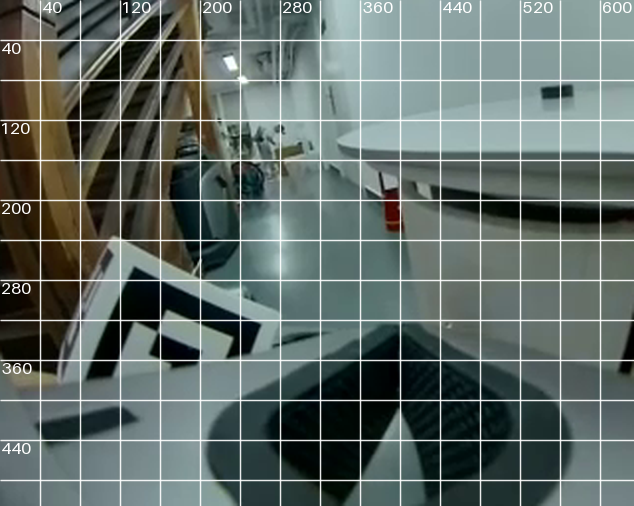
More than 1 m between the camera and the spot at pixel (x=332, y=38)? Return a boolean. True
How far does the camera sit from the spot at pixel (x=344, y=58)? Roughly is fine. I'd say 2.2 m.
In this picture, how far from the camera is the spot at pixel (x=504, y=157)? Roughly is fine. I'd estimate 0.1 m.
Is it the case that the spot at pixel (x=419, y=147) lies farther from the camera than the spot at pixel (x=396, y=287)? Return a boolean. False
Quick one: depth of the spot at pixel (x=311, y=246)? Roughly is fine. Close to 2.0 m.
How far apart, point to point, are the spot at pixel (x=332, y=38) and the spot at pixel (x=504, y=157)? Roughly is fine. Somewhere around 2.9 m.
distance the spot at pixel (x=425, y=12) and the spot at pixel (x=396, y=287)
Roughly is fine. approx 1.2 m
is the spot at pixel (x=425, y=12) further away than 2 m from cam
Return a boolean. False
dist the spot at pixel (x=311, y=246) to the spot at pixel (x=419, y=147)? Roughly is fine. roughly 1.9 m
